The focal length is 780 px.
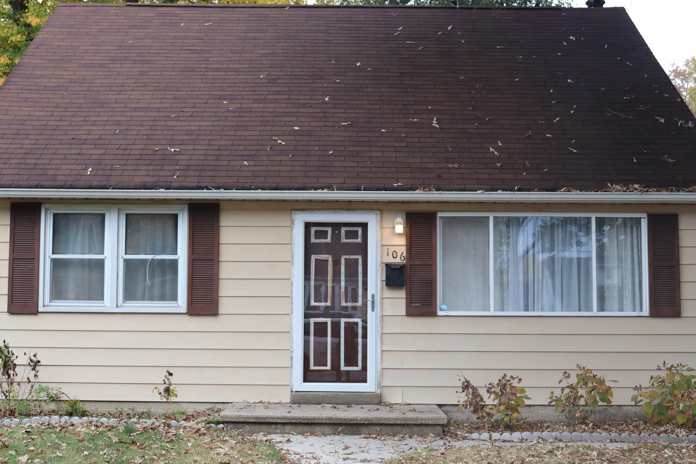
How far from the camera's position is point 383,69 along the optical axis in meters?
11.2

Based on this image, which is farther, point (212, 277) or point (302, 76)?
point (302, 76)

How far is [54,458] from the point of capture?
21.4 feet

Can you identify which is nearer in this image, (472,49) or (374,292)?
(374,292)

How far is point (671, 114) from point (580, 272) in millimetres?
2724

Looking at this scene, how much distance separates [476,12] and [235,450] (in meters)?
8.25

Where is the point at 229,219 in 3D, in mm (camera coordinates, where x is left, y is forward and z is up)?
(1400, 9243, 146)

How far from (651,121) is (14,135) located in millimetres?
8164

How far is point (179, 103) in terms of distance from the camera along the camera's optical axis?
10389 mm

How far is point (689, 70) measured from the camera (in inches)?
1444

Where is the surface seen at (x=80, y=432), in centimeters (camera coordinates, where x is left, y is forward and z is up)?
(261, 764, -197)

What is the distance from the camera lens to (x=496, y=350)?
915 centimetres

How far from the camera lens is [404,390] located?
9.12 meters

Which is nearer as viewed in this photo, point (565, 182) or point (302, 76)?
point (565, 182)

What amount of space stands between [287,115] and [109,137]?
7.46ft

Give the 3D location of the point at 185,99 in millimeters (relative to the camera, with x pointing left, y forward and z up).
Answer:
(2191, 10483, 1784)

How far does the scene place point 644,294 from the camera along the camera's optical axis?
9.22 meters

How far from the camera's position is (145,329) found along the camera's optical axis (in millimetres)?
9137

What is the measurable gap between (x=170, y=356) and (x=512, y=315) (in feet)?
13.3

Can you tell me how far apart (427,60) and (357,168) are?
292 centimetres

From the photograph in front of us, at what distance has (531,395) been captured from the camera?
29.8 ft
